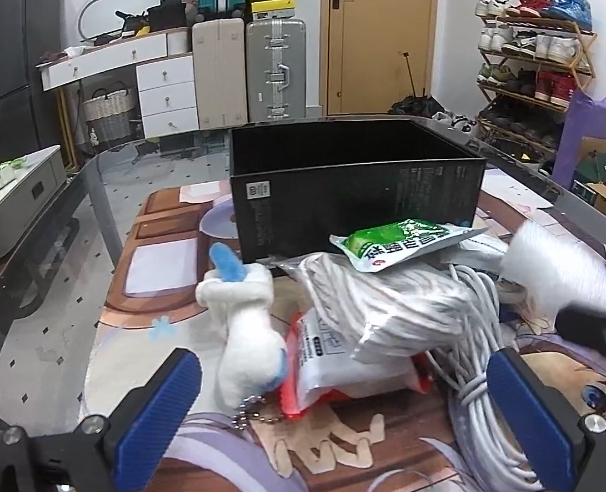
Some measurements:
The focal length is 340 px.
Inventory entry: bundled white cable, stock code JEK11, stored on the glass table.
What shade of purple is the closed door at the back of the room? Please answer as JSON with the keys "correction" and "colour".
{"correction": "The door is not purple", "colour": "light wood brown"}
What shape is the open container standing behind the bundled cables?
Rectangular, like a box
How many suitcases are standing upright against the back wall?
There are two suitcases standing upright there.
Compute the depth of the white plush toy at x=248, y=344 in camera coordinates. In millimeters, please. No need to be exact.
147
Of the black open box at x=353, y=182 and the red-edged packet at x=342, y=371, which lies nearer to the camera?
red-edged packet
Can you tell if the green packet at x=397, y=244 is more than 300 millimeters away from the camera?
no
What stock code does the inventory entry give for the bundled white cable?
The stock code given for the bundled white cable is JEK11.
